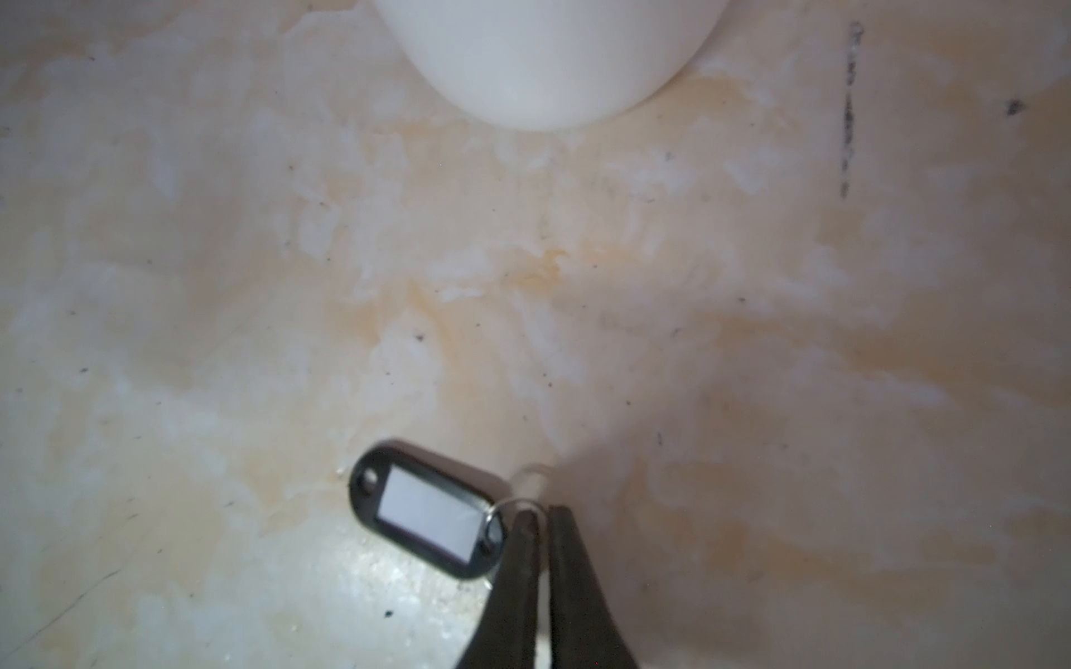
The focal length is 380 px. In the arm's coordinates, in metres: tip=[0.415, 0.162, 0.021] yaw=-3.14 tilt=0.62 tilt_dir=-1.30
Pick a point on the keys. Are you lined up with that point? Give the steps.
Keys: pixel (429, 509)
Spot straight below the gripper: (542, 529)
Offset right in the picture ≈ -0.031 m
Offset up in the picture ≈ 0.004 m
Picture right, in the arm's axes = (cos(yaw), sin(yaw)) = (cos(-3.14), sin(-3.14)) = (-1.000, -0.002)
Picture up, in the arm's axes = (-sin(yaw), cos(yaw)) = (0.002, -1.000)
Move = offset right × picture right + offset up × picture up = -0.031 × (-1.000, -0.002) + 0.004 × (0.002, -1.000) = (0.031, -0.004) m
Goal = tip + move = (0.415, 0.162) + (0.031, -0.004) = (0.446, 0.158) m
Distance to move = √(0.031² + (-0.004)²) = 0.031 m
Lined up (within 0.02 m)? 0.031 ≥ 0.02, so no
